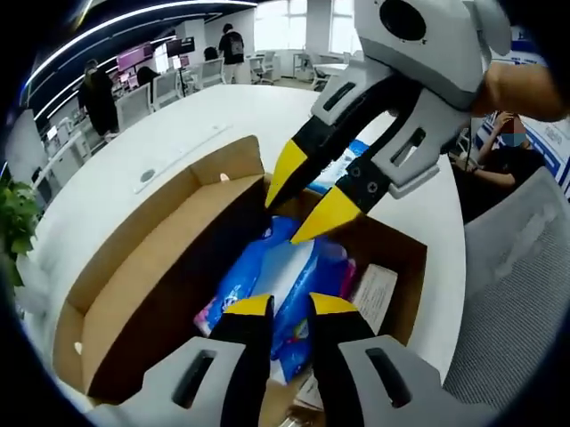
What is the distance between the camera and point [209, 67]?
80.6 inches

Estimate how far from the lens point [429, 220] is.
9.6 inches

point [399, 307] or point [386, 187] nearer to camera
point [386, 187]

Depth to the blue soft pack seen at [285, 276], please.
5.0 inches

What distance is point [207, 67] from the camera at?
79.4 inches

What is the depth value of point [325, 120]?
3.9 inches

